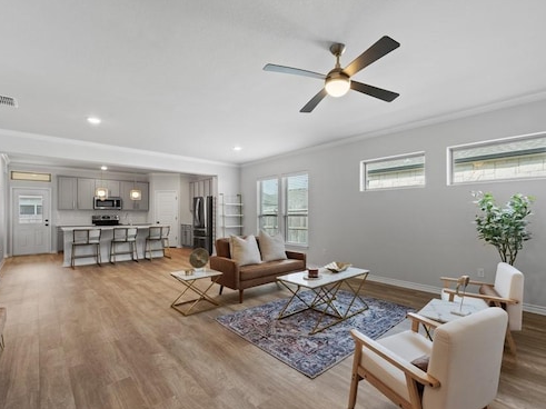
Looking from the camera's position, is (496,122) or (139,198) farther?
(139,198)

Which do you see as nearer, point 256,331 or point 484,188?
point 256,331

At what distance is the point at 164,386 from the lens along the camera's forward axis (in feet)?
6.84

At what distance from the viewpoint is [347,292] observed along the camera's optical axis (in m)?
4.20

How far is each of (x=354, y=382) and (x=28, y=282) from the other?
19.8 ft

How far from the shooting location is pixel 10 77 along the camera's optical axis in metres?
3.28

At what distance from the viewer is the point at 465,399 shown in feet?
4.15

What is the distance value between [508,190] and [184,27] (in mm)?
4175

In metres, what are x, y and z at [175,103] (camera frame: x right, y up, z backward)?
(-1.28, 1.34, -3.92)

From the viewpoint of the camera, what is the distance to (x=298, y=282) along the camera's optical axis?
3.14m

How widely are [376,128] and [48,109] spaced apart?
4928mm

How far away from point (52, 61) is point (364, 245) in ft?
16.0

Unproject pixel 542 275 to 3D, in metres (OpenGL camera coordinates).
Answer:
(3.34, -0.88, -3.14)

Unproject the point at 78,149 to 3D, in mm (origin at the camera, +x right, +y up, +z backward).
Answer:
(-3724, 1049, -5818)

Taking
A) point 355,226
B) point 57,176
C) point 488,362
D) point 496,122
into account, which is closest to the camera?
point 488,362

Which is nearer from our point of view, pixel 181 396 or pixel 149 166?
pixel 181 396

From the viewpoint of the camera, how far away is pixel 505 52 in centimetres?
246

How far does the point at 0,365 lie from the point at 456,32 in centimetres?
468

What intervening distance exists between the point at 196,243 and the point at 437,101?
25.4 ft

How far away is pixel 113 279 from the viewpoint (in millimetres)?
5505

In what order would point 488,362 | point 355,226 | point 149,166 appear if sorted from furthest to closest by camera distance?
1. point 149,166
2. point 355,226
3. point 488,362

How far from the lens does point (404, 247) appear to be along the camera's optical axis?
448 centimetres

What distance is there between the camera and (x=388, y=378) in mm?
1466
